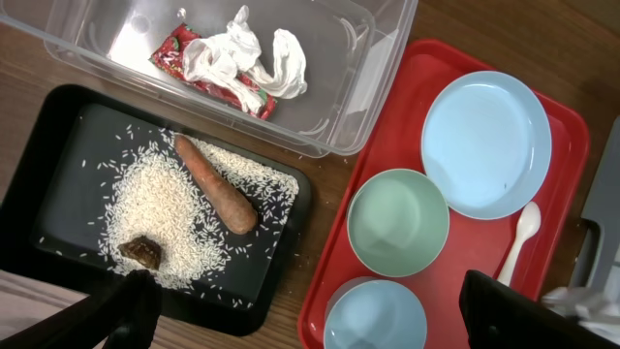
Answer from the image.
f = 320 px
Determine which is closer to the fingertips between the carrot and the blue plate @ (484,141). Reply in plain English.
Answer: I'd say the carrot.
The blue bowl @ (377,315) within 20 cm of the fingers' ends?
Answer: nope
left/right distance from the fingertips to the white spoon
Reply in plain English.
Answer: 28.2 cm to the right.
How far should the hand move laterally to line up with the black bin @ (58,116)? Reply in plain English.
Answer: I'd say 25.3 cm to the left.
The red-and-white wrapper is the target. How far do I shift sideways and vertically to align? Reply in plain English.
Answer: Approximately 13.6 cm to the left and 4.8 cm up.
find the forward offset of the mint bowl @ (397,222) from the fingertips along the gripper's pointing direction
Reply in plain English.
Answer: About 25.3 cm.
